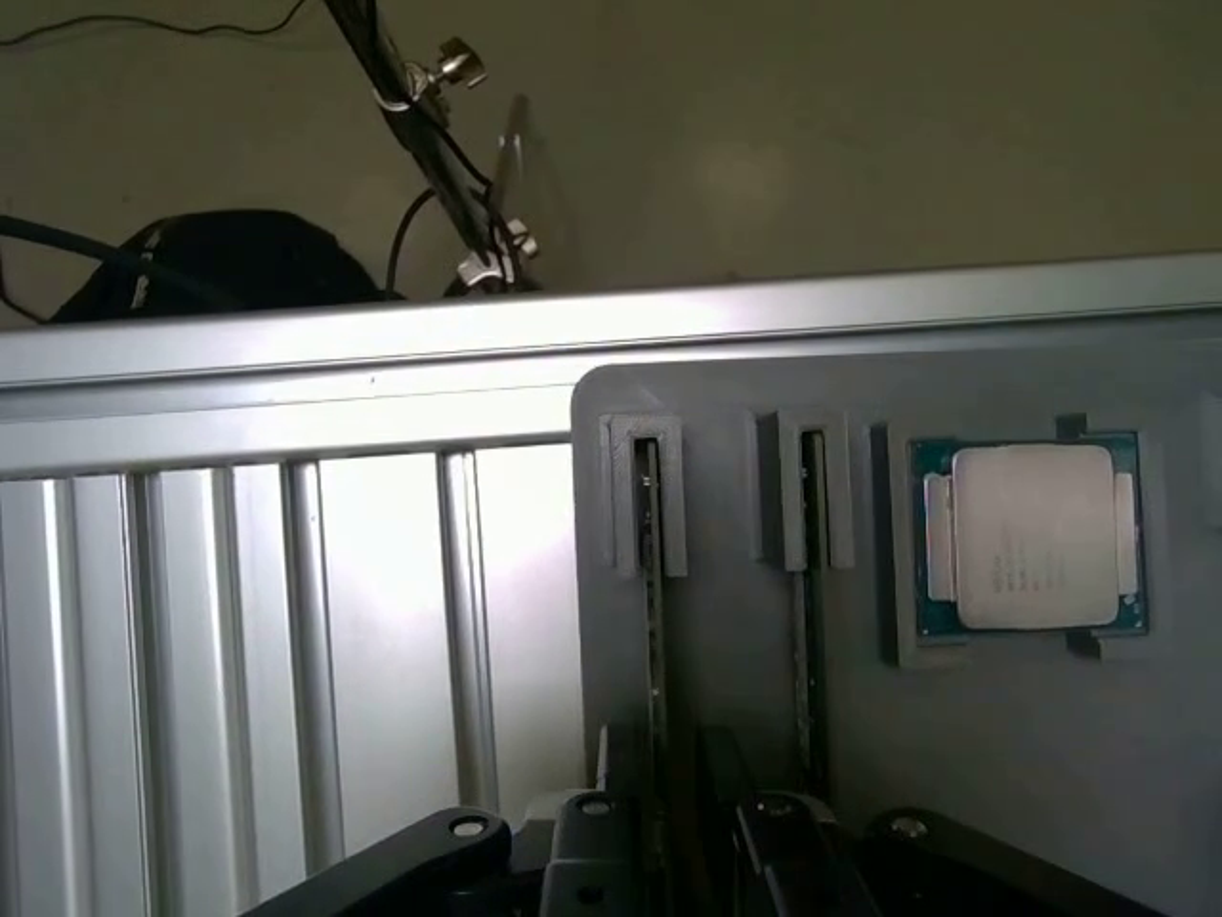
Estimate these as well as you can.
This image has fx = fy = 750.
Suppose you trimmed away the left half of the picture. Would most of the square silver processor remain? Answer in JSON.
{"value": "yes"}
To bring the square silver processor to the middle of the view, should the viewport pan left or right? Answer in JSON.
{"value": "right"}
